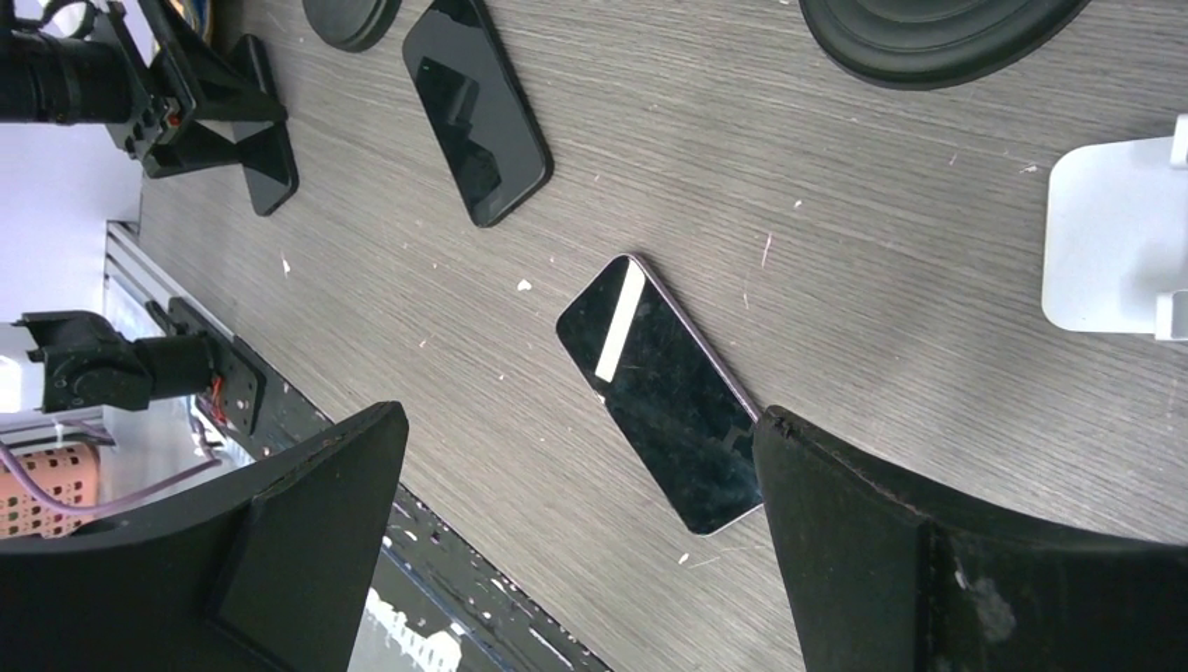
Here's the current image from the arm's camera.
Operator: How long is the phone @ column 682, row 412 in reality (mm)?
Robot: 145 mm
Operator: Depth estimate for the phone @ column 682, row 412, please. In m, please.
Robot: 0.316 m
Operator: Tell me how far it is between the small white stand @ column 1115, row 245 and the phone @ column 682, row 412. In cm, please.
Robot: 18.5 cm
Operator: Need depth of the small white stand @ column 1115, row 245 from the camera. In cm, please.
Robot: 20.9 cm
